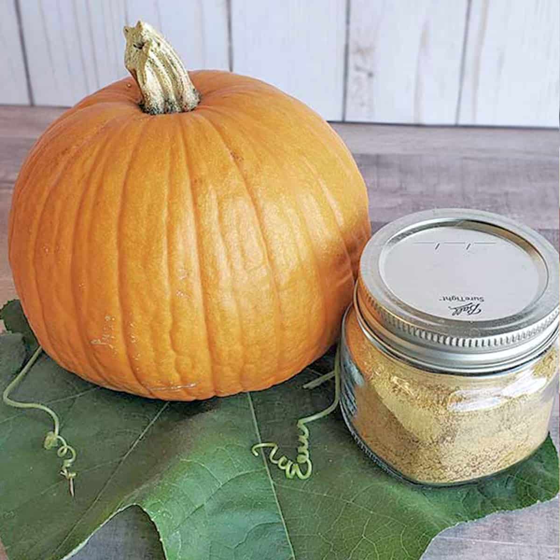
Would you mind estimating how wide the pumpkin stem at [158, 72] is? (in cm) Close to 2.3 centimetres.
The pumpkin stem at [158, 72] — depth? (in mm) Close to 675 millimetres.
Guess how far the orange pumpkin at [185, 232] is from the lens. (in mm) 648 millimetres or so.
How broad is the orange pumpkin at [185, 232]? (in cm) 17.6 centimetres wide.
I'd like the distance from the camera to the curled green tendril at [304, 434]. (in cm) Roughly 69.2 centimetres from the viewpoint.
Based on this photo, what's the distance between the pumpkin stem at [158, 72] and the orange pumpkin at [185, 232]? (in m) It's about 0.084 metres.
